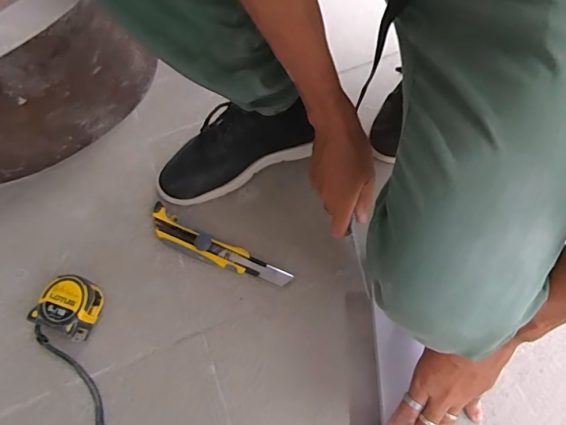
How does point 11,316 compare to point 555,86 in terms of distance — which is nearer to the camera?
point 555,86

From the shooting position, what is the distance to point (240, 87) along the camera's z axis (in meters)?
0.467

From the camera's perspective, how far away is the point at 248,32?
45.9 cm

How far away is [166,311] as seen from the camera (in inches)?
20.25

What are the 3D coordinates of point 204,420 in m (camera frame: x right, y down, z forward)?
(-0.085, 0.227, 0.464)

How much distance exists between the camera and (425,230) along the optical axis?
0.917ft

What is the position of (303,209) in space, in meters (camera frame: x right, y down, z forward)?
(0.028, -0.004, 0.569)

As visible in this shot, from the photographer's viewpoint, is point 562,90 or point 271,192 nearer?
point 562,90

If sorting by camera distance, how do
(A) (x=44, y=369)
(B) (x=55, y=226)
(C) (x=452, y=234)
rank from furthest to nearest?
1. (B) (x=55, y=226)
2. (A) (x=44, y=369)
3. (C) (x=452, y=234)

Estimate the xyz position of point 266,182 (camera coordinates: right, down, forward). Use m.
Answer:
(-0.023, -0.041, 0.585)

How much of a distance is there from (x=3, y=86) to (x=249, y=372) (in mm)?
432

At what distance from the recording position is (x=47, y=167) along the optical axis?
0.610 metres

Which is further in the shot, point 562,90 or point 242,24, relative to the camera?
point 242,24

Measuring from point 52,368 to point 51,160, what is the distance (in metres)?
0.285

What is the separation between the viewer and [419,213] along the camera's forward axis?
0.942 ft

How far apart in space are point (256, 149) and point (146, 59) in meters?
0.256

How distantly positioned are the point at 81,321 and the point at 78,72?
31.1cm

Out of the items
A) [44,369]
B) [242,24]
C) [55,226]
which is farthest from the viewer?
[55,226]

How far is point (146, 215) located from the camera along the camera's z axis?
0.576 metres

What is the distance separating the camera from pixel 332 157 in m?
0.477

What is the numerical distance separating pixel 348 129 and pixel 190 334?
0.297 meters

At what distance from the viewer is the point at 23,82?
50.2 centimetres

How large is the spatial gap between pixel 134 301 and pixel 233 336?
132 millimetres
